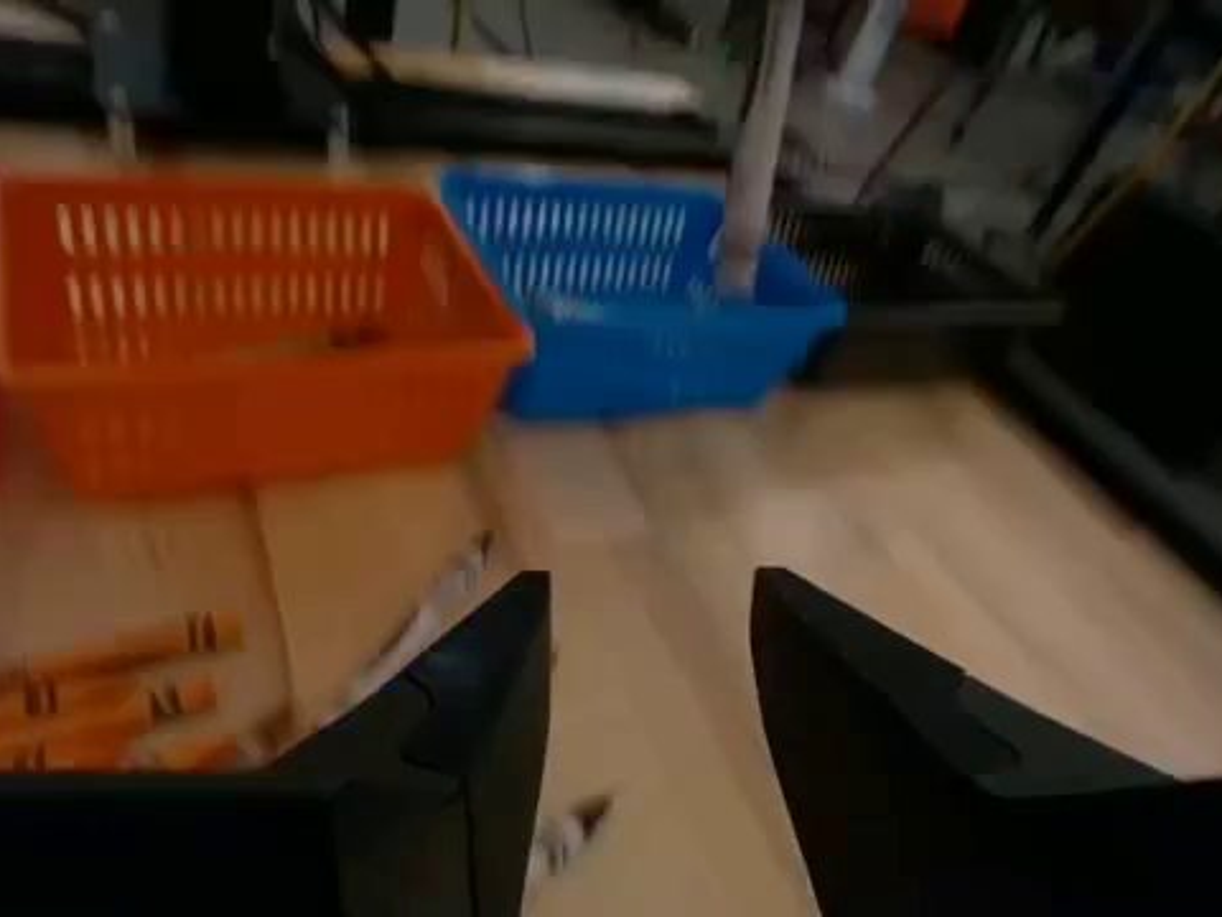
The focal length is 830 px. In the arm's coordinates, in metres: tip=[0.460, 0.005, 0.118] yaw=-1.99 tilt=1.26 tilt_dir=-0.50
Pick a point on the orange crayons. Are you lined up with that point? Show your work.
Orange crayons: pixel (31, 694)
Going straight down, the gripper lands: below the image
Gap right in the image: about -0.117 m
Gap up in the image: about 0.044 m
Image right, in the arm's axes = (cos(yaw), sin(yaw)) = (cos(-1.99), sin(-1.99)) = (-0.407, -0.913)
Image up, in the arm's axes = (-sin(yaw), cos(yaw)) = (0.913, -0.407)
Move = gap right * image right + gap up * image up = -0.117 * (-0.407, -0.913) + 0.044 * (0.913, -0.407) = (0.088, 0.089) m
New position = tip + move = (0.460, 0.005) + (0.088, 0.089) = (0.548, 0.094) m
Distance to move = sqrt(0.088^2 + 0.089^2) = 0.125 m
Lined up (within 0.02 m)? 0.125 >= 0.02, so no
